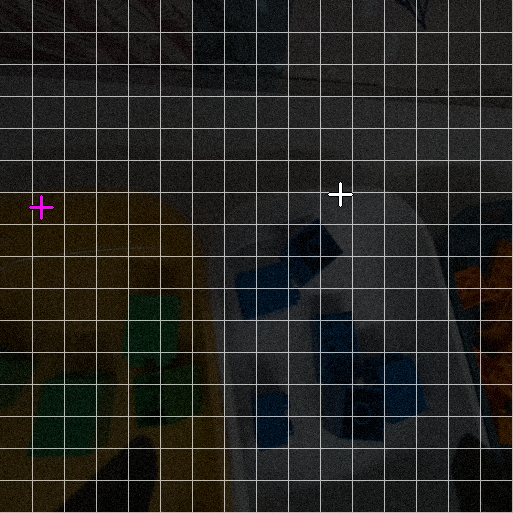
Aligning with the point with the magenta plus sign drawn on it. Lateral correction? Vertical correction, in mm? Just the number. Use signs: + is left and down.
[149, -30]
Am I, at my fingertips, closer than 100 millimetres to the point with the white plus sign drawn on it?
No
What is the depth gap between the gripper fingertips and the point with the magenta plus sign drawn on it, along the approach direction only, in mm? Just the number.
123
